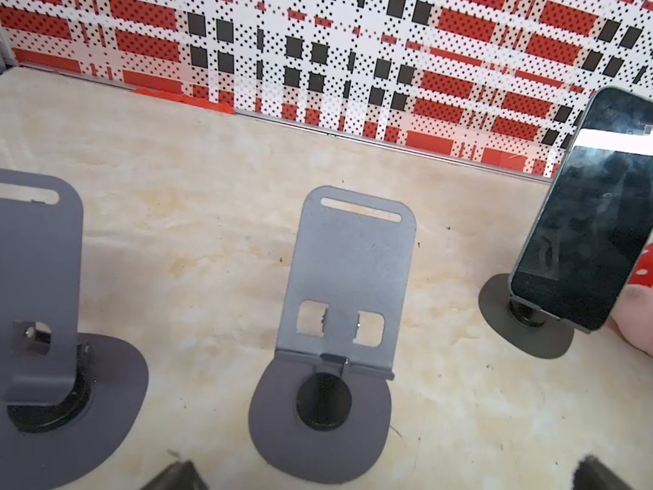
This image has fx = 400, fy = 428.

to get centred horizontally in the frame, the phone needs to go left.
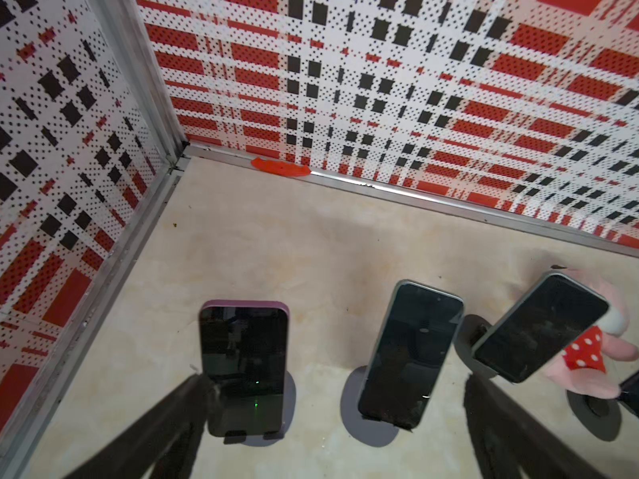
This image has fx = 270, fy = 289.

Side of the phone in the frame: right.
